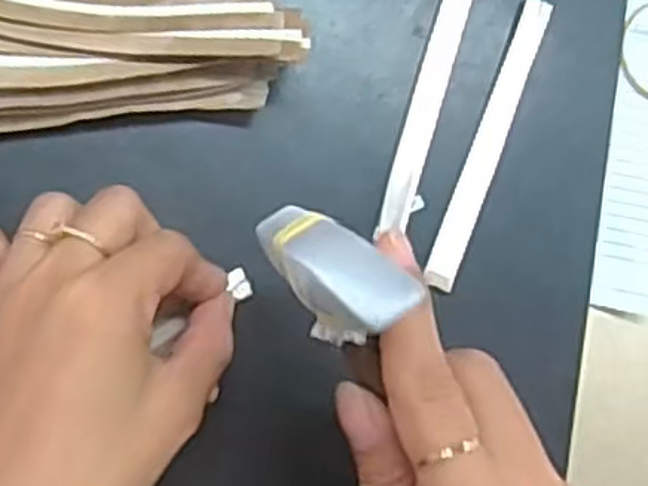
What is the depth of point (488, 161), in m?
0.346
